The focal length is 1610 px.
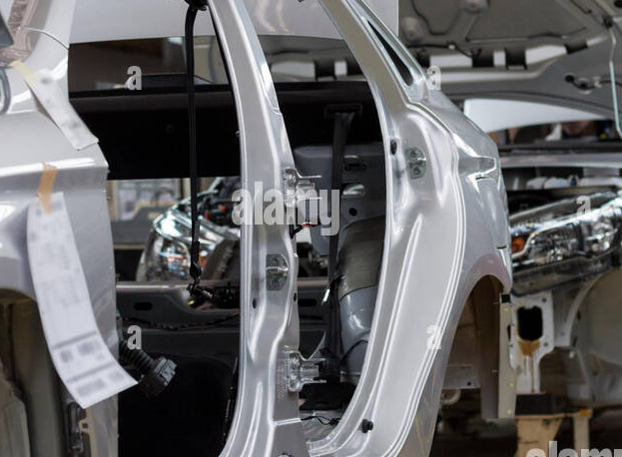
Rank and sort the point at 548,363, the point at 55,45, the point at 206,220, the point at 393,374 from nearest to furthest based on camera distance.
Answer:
the point at 55,45, the point at 393,374, the point at 548,363, the point at 206,220

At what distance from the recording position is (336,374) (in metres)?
4.27

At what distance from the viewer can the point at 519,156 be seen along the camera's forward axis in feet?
24.4

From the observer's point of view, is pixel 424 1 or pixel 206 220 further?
pixel 206 220

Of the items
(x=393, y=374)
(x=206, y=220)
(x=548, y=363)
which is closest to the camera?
(x=393, y=374)

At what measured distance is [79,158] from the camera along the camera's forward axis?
278cm

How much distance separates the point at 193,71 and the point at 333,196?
0.79m

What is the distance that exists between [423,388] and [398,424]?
0.14 m

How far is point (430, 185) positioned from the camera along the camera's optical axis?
4301 mm

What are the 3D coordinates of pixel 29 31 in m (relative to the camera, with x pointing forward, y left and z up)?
(2.88, 0.51, 0.35)

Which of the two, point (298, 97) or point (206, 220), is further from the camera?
point (206, 220)

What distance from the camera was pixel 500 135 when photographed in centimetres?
975

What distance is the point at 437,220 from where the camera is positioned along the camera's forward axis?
4284mm

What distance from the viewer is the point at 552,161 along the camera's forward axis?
7.23 metres

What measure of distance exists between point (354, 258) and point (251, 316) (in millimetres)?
1043

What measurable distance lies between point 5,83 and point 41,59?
127 millimetres

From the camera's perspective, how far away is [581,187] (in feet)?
22.3

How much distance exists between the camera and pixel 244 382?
3.37m

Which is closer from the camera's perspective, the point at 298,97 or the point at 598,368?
the point at 298,97

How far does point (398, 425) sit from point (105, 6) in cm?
149

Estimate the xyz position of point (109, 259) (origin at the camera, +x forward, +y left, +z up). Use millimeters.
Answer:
(2793, 352, -55)

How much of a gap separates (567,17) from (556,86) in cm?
59

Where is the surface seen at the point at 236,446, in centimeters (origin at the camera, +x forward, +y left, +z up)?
(333, 16, -45)
